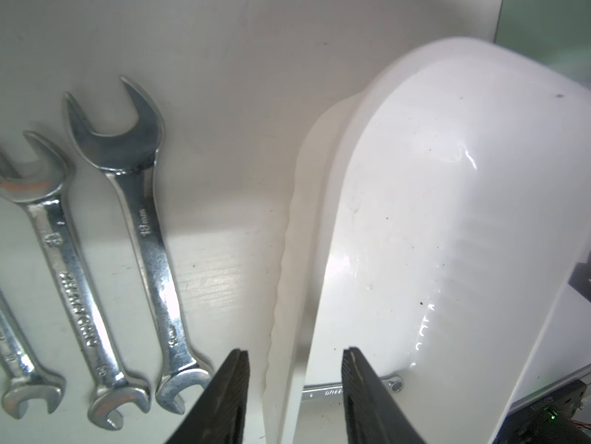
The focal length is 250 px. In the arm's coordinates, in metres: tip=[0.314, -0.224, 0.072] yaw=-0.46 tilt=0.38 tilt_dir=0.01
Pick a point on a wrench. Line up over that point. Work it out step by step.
Wrench: pixel (36, 191)
Going straight down, the gripper lands at: (297, 356)
Offset right in the picture ~ -0.095 m
Offset up in the picture ~ 0.057 m
Picture right, in the arm's axes = (cos(yaw), sin(yaw)) = (cos(-0.46), sin(-0.46)) = (0.896, -0.444)
Picture up, in the arm's axes = (-sin(yaw), cos(yaw)) = (0.444, 0.896)
Move = offset right * picture right + offset up * picture up = -0.095 * (0.896, -0.444) + 0.057 * (0.444, 0.896) = (-0.060, 0.093) m
Target = tip + move = (0.314, -0.224) + (-0.060, 0.093) = (0.254, -0.131) m
Distance to move = sqrt((-0.060)**2 + 0.093**2) = 0.111 m
Lined up already (within 0.02 m)? 0.111 >= 0.02, so no
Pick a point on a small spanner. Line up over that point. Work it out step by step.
Small spanner: pixel (34, 383)
Going straight down, the gripper lands at: (297, 356)
Offset right in the picture ~ -0.119 m
Offset up in the picture ~ -0.034 m
Picture right, in the arm's axes = (cos(yaw), sin(yaw)) = (cos(-0.46), sin(-0.46)) = (0.896, -0.444)
Picture up, in the arm's axes = (-sin(yaw), cos(yaw)) = (0.444, 0.896)
Move = offset right * picture right + offset up * picture up = -0.119 * (0.896, -0.444) + (-0.034) * (0.444, 0.896) = (-0.122, 0.022) m
Target = tip + move = (0.314, -0.224) + (-0.122, 0.022) = (0.192, -0.202) m
Distance to move = sqrt((-0.122)**2 + 0.022**2) = 0.124 m
Lined up already (within 0.02 m)? 0.124 >= 0.02, so no
